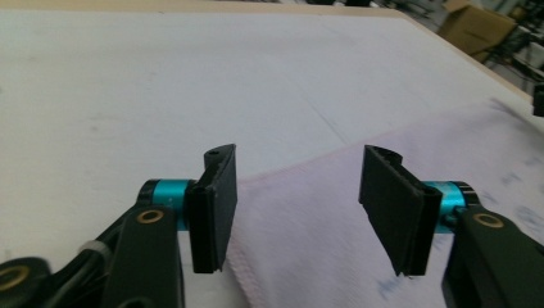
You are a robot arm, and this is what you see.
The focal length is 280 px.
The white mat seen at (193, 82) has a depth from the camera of 20.2 centimetres.
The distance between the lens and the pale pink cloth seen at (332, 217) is 15.7 centimetres.
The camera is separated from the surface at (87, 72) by 18.1 centimetres.
